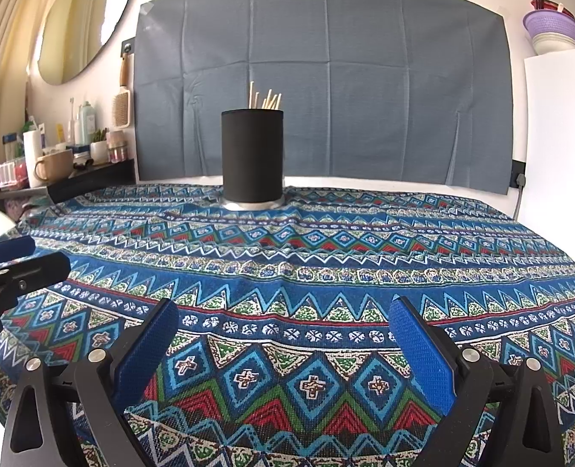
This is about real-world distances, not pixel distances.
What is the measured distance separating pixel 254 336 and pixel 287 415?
0.209ft

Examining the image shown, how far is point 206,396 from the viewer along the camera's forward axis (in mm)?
117

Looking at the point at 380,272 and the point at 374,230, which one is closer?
the point at 380,272

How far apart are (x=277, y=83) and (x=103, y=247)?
55.2 cm

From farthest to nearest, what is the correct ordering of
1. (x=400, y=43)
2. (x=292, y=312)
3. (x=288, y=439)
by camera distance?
(x=400, y=43)
(x=292, y=312)
(x=288, y=439)

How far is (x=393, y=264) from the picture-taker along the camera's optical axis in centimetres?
25.4

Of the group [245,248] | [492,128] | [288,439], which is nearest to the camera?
[288,439]

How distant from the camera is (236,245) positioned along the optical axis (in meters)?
0.29

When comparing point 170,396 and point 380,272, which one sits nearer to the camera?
point 170,396

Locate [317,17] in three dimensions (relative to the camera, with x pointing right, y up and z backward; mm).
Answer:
(82, 563, -509)

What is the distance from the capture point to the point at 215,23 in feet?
1.75

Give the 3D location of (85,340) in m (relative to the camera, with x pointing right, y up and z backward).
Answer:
(-0.145, -0.079, -0.135)

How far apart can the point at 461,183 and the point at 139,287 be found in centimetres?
78.4

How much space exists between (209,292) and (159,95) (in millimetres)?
691

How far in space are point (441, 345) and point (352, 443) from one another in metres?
0.07

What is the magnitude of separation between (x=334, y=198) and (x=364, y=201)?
0.199ft

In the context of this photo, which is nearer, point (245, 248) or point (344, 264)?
point (344, 264)

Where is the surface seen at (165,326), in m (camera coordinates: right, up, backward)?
(-0.049, -0.038, -0.093)

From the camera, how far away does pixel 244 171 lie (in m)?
0.41

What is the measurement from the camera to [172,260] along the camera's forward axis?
25.8 centimetres

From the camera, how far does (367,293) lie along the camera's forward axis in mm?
212

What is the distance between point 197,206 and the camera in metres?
0.44

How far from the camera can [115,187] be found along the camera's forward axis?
59.7 centimetres
